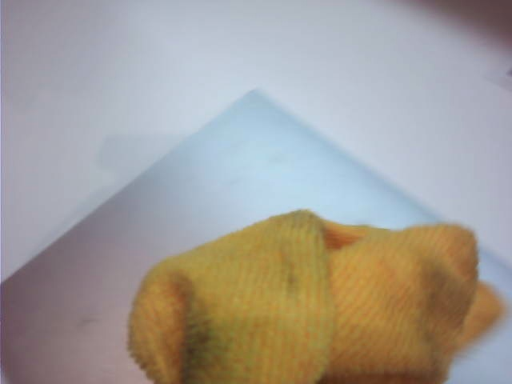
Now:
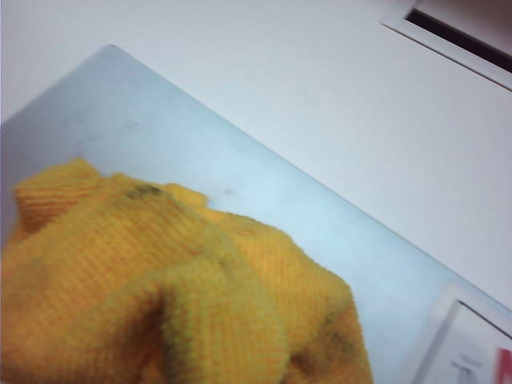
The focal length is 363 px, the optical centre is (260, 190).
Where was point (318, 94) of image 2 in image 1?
[420, 138]
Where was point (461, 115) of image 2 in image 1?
out of view
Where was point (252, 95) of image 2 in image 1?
[360, 136]
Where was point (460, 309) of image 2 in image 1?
out of view
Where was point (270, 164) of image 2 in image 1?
[382, 200]
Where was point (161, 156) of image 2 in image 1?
[289, 186]
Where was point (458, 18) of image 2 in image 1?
out of view
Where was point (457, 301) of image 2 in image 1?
out of view
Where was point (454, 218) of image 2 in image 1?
out of view
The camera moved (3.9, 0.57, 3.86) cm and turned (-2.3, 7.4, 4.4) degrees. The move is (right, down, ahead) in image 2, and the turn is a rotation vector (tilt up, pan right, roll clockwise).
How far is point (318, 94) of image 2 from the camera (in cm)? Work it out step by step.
Match in image 1: (420, 138)
Lens distortion: small
With the camera's turn undone = (420, 138) rotated by (2.3, -7.4, -4.4) degrees = (363, 116)
Disparity in x = 363 - 318 = 45 px
Pixels from centre = 363 - 260 = 103 px
Depth = (focal length · move right - pixels from centre · move ahead) / disparity = (363 · 3.9 - 103 · 3.86) / 45 = (1415.7 - 397.58) / 45 = 1018.12 / 45 = 22.6 cm
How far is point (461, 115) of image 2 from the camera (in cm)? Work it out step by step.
Match in image 1: out of view, so can't triangulate
Depth by eye ≈ 22.3 cm
